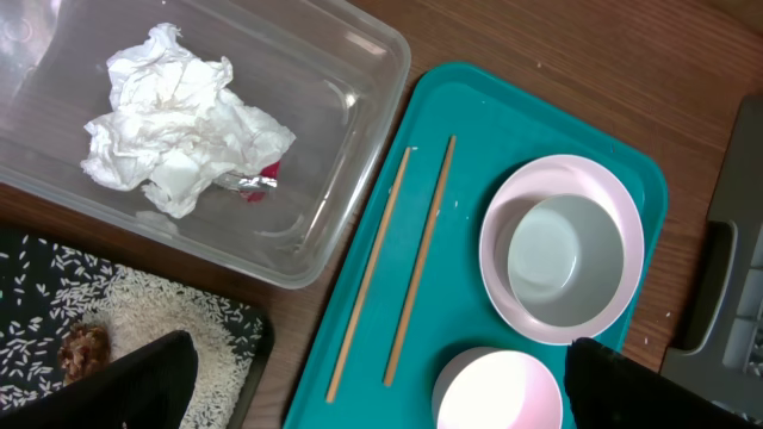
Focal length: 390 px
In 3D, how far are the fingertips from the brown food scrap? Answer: approx. 301 millimetres
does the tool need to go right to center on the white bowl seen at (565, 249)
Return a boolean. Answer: true
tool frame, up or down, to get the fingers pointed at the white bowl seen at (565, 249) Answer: down
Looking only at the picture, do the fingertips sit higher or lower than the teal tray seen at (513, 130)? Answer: lower
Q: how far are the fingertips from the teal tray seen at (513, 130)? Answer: approx. 344 millimetres
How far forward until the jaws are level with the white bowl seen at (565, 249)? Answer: approx. 268 millimetres
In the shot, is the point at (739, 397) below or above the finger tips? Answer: below
